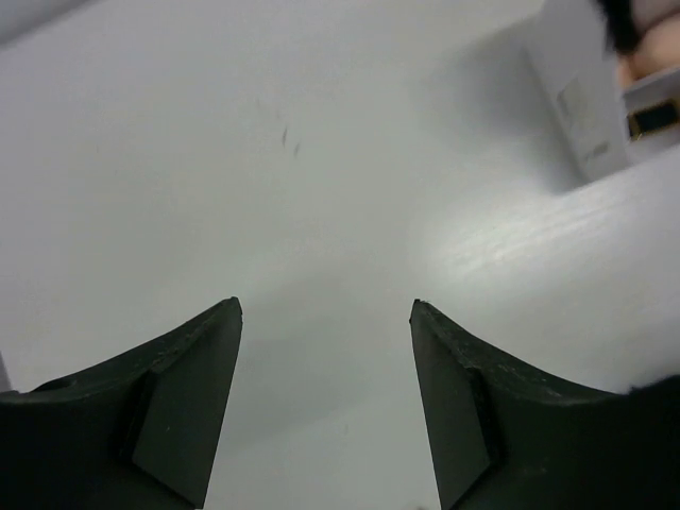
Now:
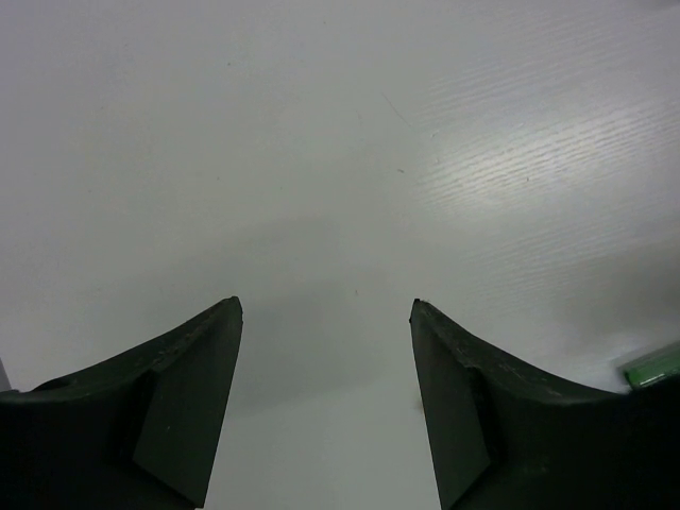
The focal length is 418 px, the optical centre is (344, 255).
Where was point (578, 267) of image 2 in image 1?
hidden
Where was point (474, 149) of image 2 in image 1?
hidden
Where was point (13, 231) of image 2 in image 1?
hidden
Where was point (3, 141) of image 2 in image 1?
[58, 333]
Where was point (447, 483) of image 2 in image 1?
on the gripper
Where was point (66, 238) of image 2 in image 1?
hidden
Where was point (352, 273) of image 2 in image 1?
[339, 424]
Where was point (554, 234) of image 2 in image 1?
hidden
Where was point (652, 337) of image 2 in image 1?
hidden
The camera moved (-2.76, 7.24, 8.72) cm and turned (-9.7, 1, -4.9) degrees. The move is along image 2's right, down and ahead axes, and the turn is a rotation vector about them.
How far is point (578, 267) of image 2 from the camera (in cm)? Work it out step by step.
Same point in image 1: hidden, so can't triangulate
Estimated depth ~ 28.9 cm
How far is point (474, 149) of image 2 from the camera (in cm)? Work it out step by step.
Same point in image 1: hidden, so can't triangulate
Estimated depth ~ 28.9 cm
